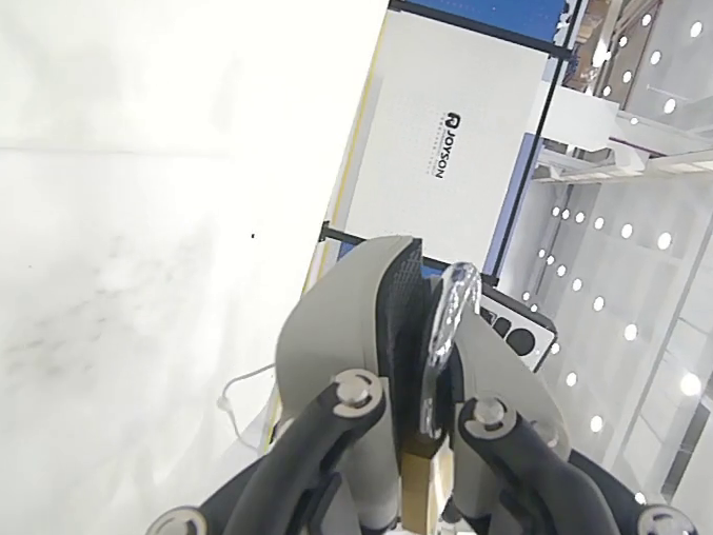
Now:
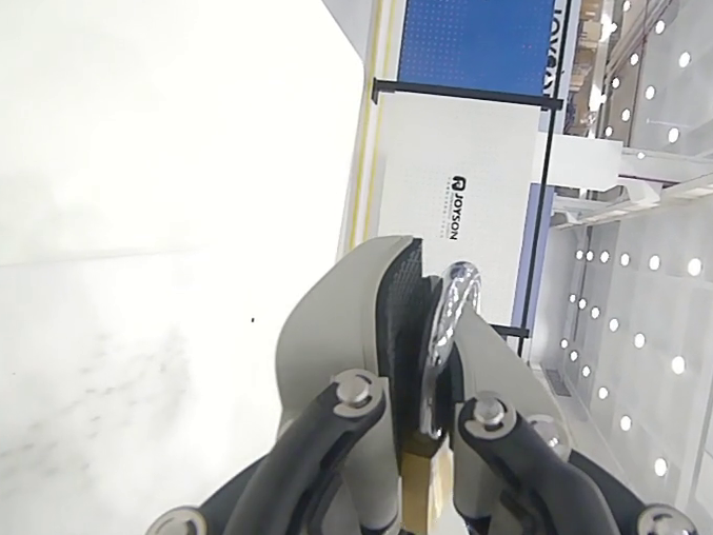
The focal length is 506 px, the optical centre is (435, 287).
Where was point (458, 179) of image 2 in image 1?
[453, 116]
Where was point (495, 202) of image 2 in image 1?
[485, 146]
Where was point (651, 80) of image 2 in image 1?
[659, 45]
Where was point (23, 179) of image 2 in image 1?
[59, 57]
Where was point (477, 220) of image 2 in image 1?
[465, 161]
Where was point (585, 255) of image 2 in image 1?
[561, 212]
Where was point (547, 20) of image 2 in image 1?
out of view
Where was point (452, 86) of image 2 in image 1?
[461, 16]
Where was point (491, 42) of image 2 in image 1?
out of view
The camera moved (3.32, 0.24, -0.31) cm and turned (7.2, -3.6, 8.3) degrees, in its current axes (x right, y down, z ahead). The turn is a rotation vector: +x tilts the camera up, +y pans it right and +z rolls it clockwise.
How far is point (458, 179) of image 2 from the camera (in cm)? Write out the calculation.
Match in image 1: (453, 116)
Lens distortion: small
With the camera's turn undone = (453, 116) rotated by (-7.2, 3.6, -8.3) degrees = (464, 181)
Disparity in x = 464 - 458 = 6 px, too small to triangulate
Estimated depth ≈ 311.5 cm
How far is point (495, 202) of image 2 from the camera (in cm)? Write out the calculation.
Match in image 1: (485, 146)
Lens distortion: small
With the camera's turn undone = (485, 146) rotated by (-7.2, 3.6, -8.3) degrees = (499, 204)
Disparity in x = 499 - 495 = 4 px, too small to triangulate
Estimated depth ≈ 311.0 cm
